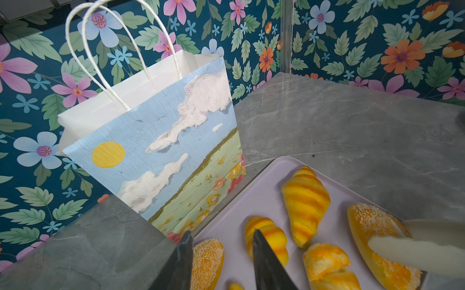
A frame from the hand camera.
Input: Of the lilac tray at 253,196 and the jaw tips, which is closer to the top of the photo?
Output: The lilac tray at 253,196 is closer to the top edge than the jaw tips.
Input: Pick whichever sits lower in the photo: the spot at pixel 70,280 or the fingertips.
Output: In the photo, the spot at pixel 70,280 appears lower than the fingertips.
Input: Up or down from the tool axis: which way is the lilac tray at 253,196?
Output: Move down.
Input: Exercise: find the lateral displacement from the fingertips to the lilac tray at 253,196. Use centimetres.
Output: Just about 7.2 cm right.
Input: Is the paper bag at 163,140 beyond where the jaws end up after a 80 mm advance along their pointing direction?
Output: yep
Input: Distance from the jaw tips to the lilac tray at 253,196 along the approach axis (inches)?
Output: 8.5 in more.
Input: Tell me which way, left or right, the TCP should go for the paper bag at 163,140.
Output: Going by the photo, left.
